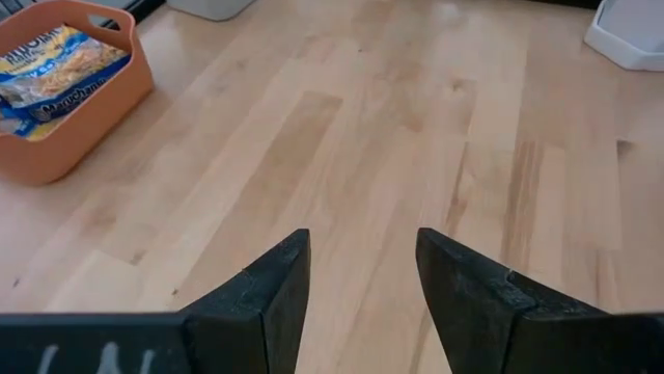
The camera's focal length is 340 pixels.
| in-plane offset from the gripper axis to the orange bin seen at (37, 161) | left by 0.282 meters, then down by 0.024 meters |
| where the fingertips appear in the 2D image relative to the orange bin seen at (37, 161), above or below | below |
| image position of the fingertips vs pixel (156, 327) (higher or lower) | higher |
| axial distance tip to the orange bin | 0.197 meters |
